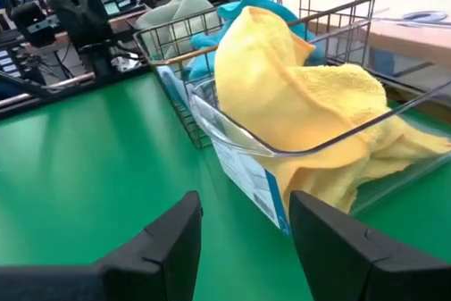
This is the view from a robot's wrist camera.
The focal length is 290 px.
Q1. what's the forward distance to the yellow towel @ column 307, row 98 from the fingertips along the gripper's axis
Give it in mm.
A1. 113mm.

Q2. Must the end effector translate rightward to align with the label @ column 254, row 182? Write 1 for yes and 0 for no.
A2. 1

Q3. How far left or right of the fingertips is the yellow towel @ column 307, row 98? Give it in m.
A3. 0.054m right, roughly.

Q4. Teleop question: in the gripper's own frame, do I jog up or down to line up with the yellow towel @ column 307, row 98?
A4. It's up in the gripper's frame.

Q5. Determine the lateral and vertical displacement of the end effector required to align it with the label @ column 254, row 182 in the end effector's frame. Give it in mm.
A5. The gripper should go 19mm right and 41mm down.

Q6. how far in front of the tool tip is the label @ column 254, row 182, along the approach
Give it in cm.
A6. Looks like 11.4cm.

